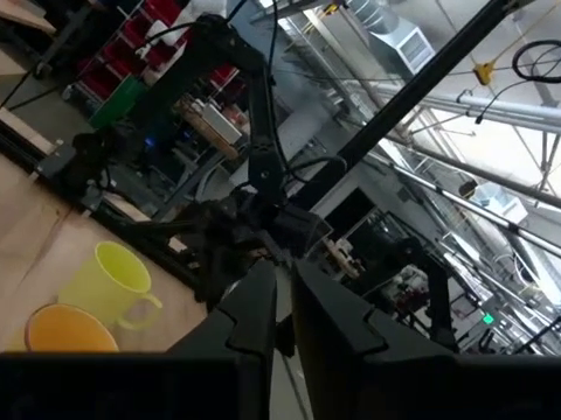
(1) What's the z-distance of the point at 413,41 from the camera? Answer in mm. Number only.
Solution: 3332
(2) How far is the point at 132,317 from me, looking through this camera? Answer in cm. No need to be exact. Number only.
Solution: 55
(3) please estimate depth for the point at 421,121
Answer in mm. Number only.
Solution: 4401
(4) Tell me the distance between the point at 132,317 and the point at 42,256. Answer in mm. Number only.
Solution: 156
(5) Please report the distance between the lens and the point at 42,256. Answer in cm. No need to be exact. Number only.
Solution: 49
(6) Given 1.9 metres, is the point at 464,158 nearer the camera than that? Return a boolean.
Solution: false
